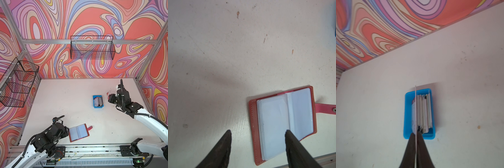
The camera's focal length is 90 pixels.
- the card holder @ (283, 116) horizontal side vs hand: Right.
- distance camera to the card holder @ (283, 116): 16.6 centimeters.
